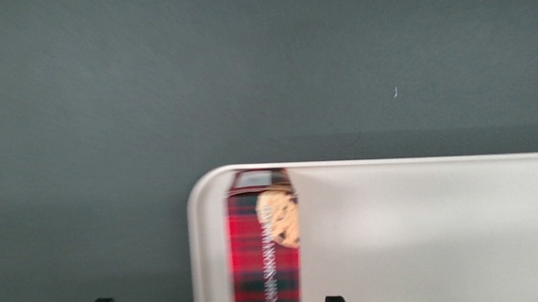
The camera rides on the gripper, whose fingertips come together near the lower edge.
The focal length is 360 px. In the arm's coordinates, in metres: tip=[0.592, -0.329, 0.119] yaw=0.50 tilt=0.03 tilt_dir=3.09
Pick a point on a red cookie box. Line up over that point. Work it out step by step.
Red cookie box: at (265, 300)
Where the gripper would land: (223, 273)
Gap right in the picture: about 0.023 m
Gap up in the picture: about -0.016 m
Picture right, in the arm's axes = (cos(yaw), sin(yaw)) = (cos(0.50), sin(0.50)) = (0.878, 0.479)
Picture up, in the arm's axes = (-sin(yaw), cos(yaw)) = (-0.479, 0.878)
Move = gap right * picture right + gap up * picture up = 0.023 * (0.878, 0.479) + (-0.016) * (-0.479, 0.878) = (0.028, -0.003) m
New position = tip + move = (0.592, -0.329) + (0.028, -0.003) = (0.620, -0.332) m
Distance to move = sqrt(0.028^2 + (-0.003)^2) = 0.028 m
Lined up already (within 0.02 m)? 0.028 >= 0.02, so no
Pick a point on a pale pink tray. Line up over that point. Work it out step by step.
Pale pink tray: at (408, 235)
Where the gripper would land: (223, 273)
Gap right in the picture: about 0.132 m
Gap up in the picture: about -0.003 m
Picture right, in the arm's axes = (cos(yaw), sin(yaw)) = (cos(0.50), sin(0.50)) = (0.878, 0.479)
Picture up, in the arm's axes = (-sin(yaw), cos(yaw)) = (-0.479, 0.878)
Move = gap right * picture right + gap up * picture up = 0.132 * (0.878, 0.479) + (-0.003) * (-0.479, 0.878) = (0.117, 0.061) m
New position = tip + move = (0.592, -0.329) + (0.117, 0.061) = (0.709, -0.268) m
Distance to move = sqrt(0.117^2 + 0.061^2) = 0.132 m
Lined up already (within 0.02 m)? 0.132 >= 0.02, so no
